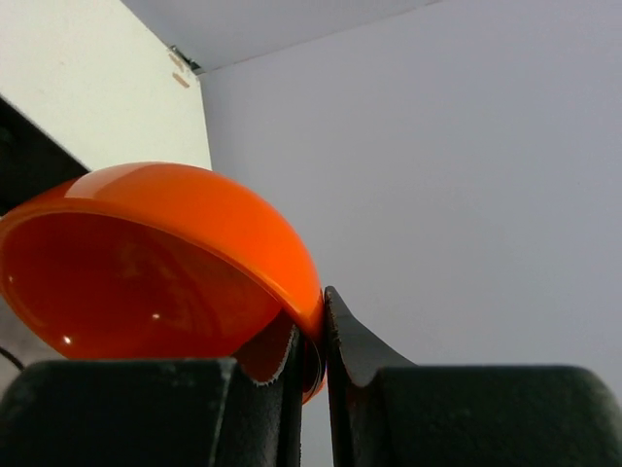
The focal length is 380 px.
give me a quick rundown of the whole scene A shiny orange bowl is at the left, with its rim at the dark gripper fingers along the bottom of the view. Behind it is a plain pale grey surface that fills most of the right side. At the upper left there is an off-white panel with a few small brownish marks near its edge.
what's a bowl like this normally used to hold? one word Food
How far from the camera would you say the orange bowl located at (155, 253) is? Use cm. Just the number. 15.9
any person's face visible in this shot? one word No
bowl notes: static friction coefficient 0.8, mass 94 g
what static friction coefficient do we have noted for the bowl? The noted static friction coefficient is 0.8.
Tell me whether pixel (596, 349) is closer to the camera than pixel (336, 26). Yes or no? Yes.
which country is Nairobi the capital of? Nairobi is the capital of Kenya.
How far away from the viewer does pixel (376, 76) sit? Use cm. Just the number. 44.2
